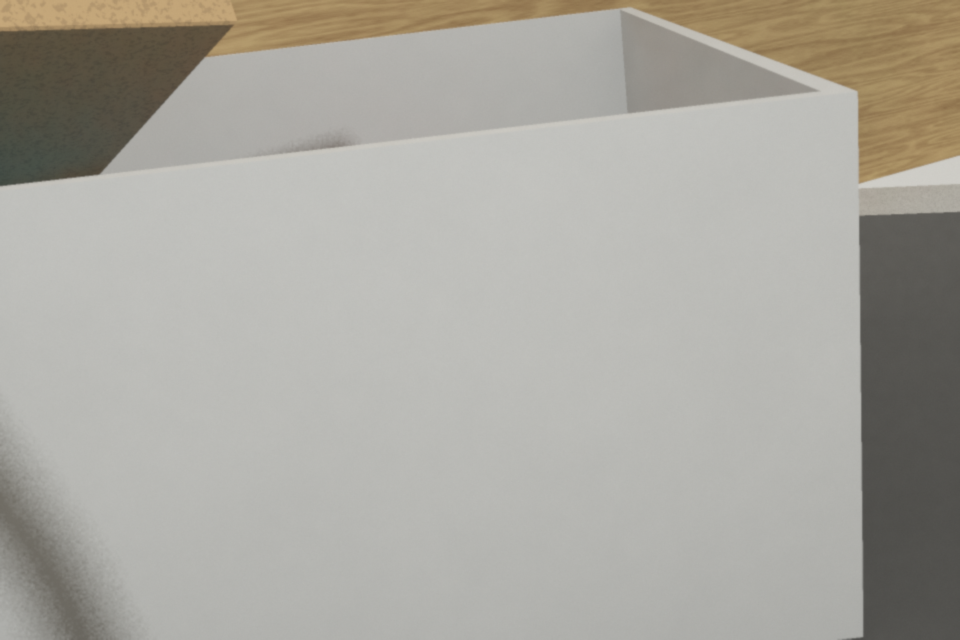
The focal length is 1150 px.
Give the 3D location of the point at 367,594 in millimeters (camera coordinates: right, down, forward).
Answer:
(-24, 59, 249)

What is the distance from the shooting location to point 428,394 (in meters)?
0.235

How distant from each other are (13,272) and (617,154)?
0.120 metres

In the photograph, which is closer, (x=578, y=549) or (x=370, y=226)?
(x=370, y=226)

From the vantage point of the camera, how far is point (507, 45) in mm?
501

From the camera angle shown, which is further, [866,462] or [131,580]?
[866,462]

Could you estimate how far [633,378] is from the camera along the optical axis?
9.23 inches

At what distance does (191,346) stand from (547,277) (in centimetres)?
7.3

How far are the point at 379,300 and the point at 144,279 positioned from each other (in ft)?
0.152

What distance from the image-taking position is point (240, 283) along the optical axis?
0.227 meters

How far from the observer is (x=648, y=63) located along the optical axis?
43.5cm

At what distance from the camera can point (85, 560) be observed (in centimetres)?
24.5

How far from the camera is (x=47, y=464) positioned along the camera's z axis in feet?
0.781

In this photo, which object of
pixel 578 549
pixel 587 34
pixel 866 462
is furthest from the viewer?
pixel 587 34

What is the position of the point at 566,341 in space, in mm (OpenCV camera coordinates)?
(17, 4, 232)

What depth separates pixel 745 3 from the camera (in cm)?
408.9

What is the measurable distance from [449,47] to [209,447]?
0.304 metres

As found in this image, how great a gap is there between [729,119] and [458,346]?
69 millimetres

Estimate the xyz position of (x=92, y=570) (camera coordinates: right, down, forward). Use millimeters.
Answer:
(-83, 54, 246)

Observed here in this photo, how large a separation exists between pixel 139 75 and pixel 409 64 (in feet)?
0.555

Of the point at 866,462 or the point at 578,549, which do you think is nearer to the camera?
the point at 578,549

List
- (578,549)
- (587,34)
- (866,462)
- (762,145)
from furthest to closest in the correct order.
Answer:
(587,34) > (866,462) > (578,549) > (762,145)

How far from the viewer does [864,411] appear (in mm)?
366
